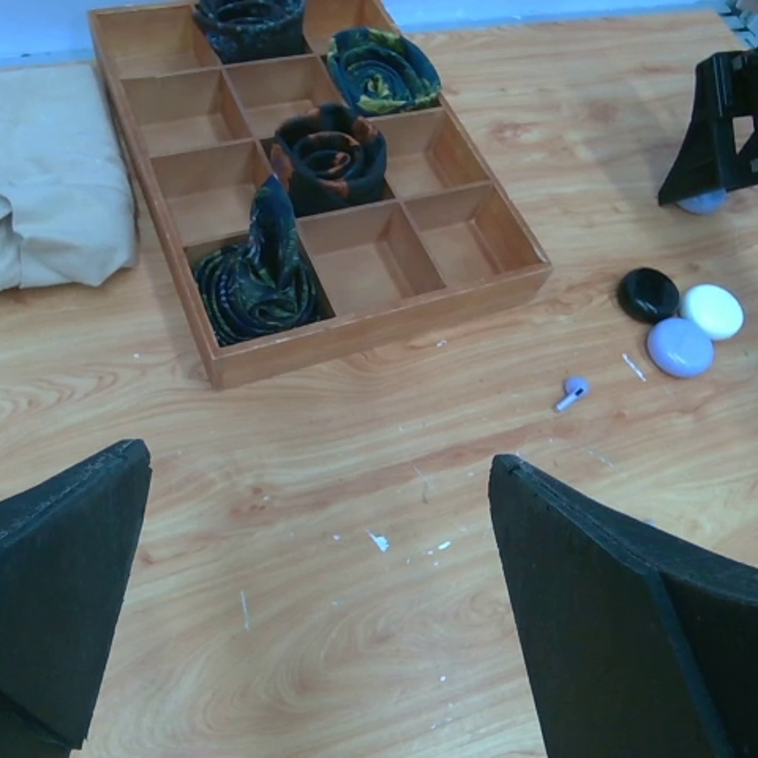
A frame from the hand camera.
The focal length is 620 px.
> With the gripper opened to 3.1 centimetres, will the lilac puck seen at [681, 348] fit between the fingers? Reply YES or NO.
NO
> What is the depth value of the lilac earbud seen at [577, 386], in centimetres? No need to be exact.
45
